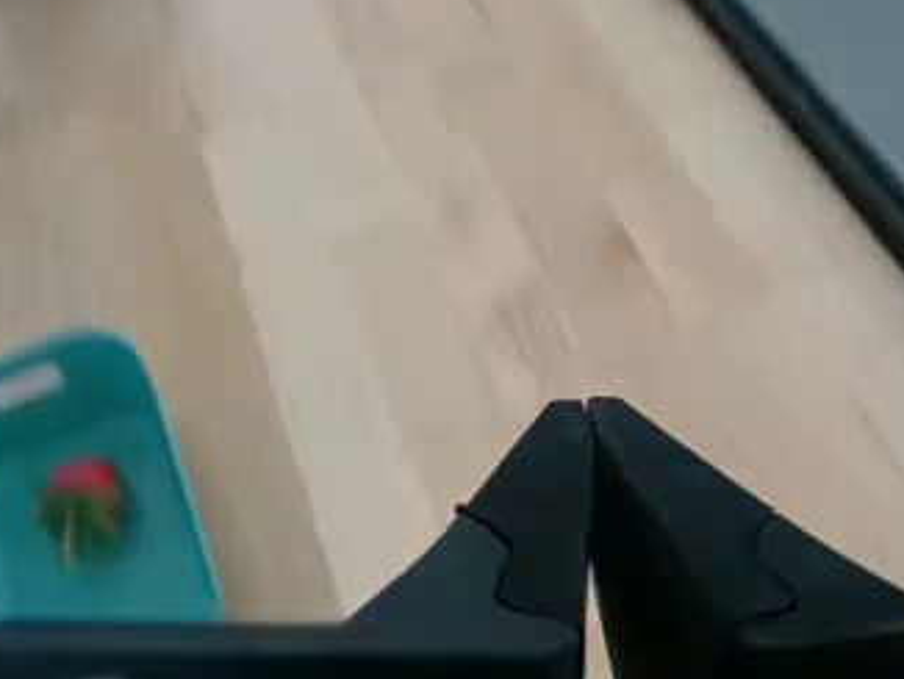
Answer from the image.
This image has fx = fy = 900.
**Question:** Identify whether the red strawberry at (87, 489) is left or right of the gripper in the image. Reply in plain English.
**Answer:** For alignment with the red strawberry at (87, 489), the direction of travel is left.

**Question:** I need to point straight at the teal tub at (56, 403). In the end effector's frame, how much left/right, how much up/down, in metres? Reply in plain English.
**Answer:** The alignment correction needed for the teal tub at (56, 403) in the end effector's frame is 0.20 m to the left and 0.13 m down.

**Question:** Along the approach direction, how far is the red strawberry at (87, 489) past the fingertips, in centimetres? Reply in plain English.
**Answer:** Ignoring sideways offset, the red strawberry at (87, 489) is ahead of the fingertips along the tool axis by 22 cm.

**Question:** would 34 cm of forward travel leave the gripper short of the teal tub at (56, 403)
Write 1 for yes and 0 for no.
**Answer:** 0

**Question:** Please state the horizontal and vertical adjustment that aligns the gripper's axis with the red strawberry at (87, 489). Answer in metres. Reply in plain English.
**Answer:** The in-plane displacement from the gripper axis to the red strawberry at (87, 489) amounts to 0.18 m to the left and 0.15 m down.

